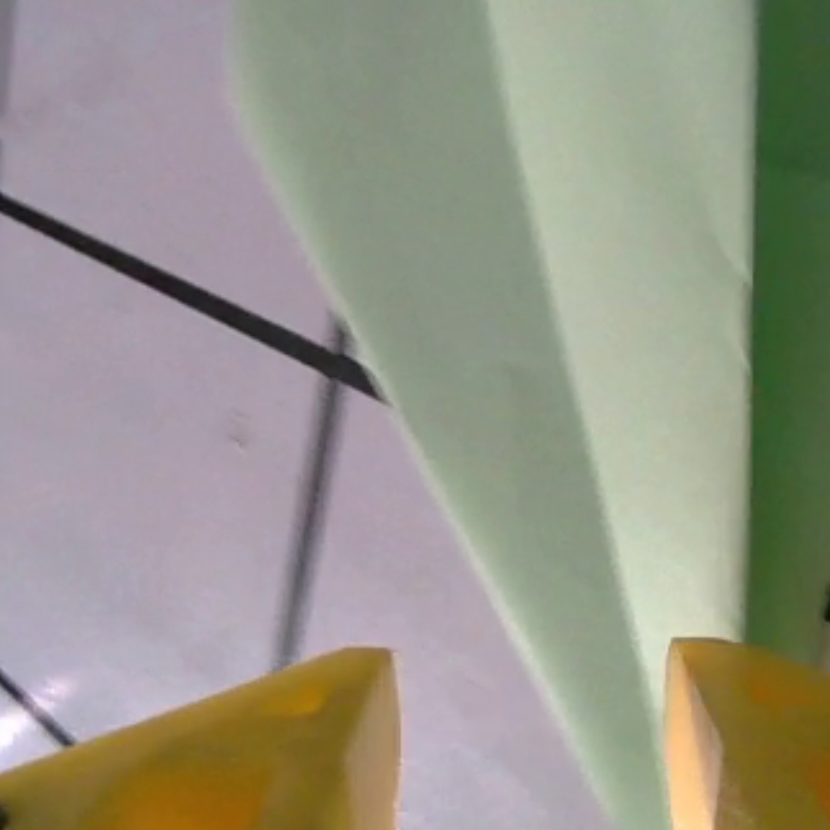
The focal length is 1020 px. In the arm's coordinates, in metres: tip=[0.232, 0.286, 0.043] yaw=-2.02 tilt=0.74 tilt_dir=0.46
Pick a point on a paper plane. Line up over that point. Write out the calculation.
Paper plane: pixel (584, 186)
Going straight down, the gripper lands at: (675, 612)
Gap right in the image ≈ -0.010 m
Gap up in the image ≈ 0.049 m
Image right, in the arm's axes = (cos(yaw), sin(yaw)) = (cos(-2.02), sin(-2.02)) = (-0.434, -0.901)
Image up, in the arm's axes = (-sin(yaw), cos(yaw)) = (0.901, -0.434)
Move = gap right · image right + gap up · image up = -0.010 · (-0.434, -0.901) + 0.049 · (0.901, -0.434) = (0.048, -0.012) m
Target = tip + move = (0.232, 0.286) + (0.048, -0.012) = (0.280, 0.274) m
Length of the move = √(0.048² + (-0.012)²) = 0.049 m
Lined up before the move (within 0.02 m)? 0.049 ≥ 0.02, so no
